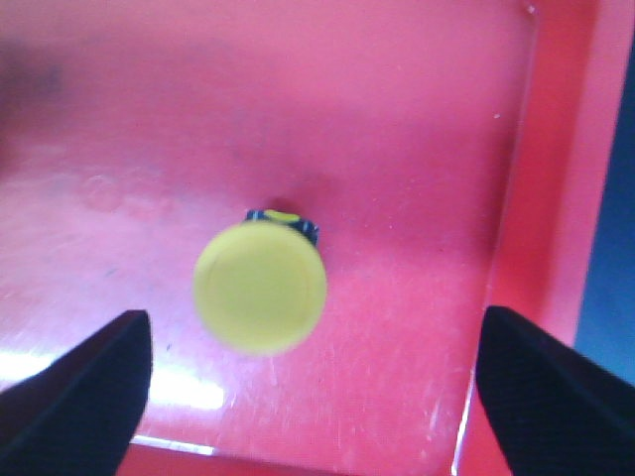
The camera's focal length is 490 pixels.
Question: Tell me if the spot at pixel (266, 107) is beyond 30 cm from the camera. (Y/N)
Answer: N

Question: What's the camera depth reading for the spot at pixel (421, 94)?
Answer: Depth: 22.1 cm.

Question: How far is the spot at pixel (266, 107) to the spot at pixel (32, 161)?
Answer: It's about 10.8 cm.

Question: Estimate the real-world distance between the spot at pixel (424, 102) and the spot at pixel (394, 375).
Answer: It's about 12.5 cm.

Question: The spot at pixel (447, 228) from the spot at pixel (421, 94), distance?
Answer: They're about 6.2 cm apart.

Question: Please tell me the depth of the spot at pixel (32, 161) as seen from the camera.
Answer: It's 22.2 cm away.

